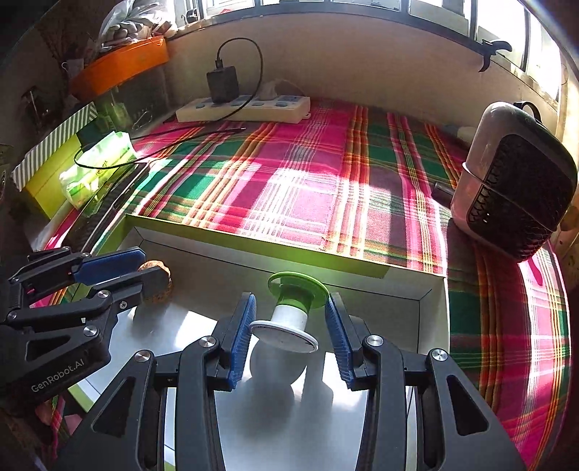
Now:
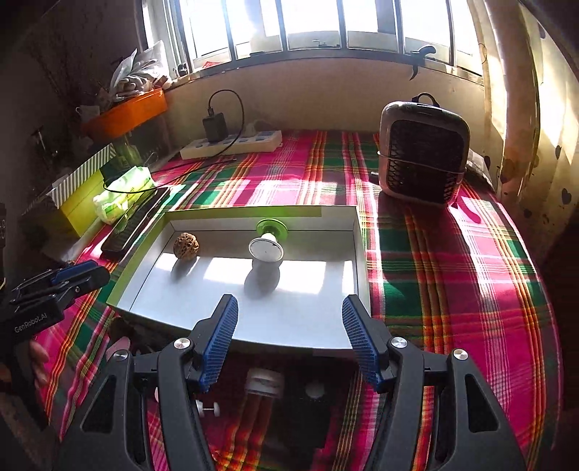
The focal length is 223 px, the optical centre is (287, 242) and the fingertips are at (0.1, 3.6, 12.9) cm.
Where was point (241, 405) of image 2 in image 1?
out of view
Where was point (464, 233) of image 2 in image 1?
[529, 302]
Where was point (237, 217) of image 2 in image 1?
[239, 250]
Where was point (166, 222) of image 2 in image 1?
[129, 228]
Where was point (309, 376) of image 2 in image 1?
out of view
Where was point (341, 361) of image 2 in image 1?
out of view
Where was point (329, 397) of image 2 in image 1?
out of view
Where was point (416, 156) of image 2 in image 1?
[515, 191]
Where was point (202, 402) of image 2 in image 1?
out of view
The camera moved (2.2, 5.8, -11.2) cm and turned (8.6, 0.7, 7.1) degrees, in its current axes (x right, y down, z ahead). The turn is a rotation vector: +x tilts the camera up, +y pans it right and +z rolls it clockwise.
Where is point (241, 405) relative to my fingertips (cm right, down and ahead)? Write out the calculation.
Same point in image 1: out of view, so can't triangulate
Estimated depth ~ 13.2 cm
Right of the camera ~ -3.5 cm
Down from the camera ~ 12.2 cm
From the fingertips = (right, down, depth) - fingertips = (-3.5, 12.2, 13.2) - (0.1, 3.6, 12.9) = (-3.6, 8.6, 0.3) cm
Would the fingertips close on that exact spot? no
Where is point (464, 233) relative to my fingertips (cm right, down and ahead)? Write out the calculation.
Same point in image 1: (529, 302)
Lens distortion: too large to triangulate
Estimated depth ~ 22.0 cm
Right of the camera ~ 22.8 cm
Down from the camera ~ -1.2 cm
From the fingertips = (right, down, depth) - fingertips = (22.8, -1.2, 22.0) - (0.1, 3.6, 12.9) = (22.7, -4.8, 9.1) cm
Would the fingertips close on that exact spot? no
